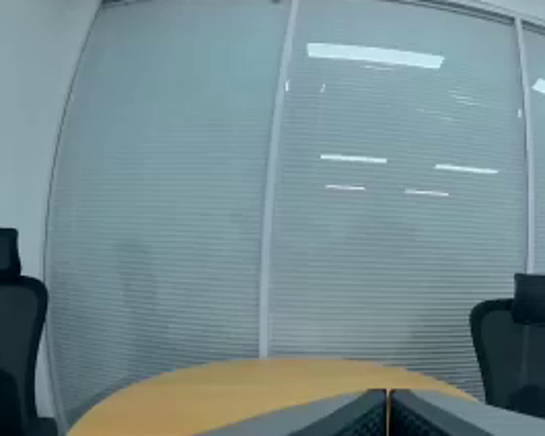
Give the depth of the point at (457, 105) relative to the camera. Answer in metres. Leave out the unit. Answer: 1.114
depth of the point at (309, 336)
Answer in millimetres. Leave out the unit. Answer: 1139
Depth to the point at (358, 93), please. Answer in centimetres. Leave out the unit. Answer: 120.4
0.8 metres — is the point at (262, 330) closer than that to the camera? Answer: no
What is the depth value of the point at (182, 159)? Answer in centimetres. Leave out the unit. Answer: 132.4
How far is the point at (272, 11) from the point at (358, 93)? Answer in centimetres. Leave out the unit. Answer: 58.6
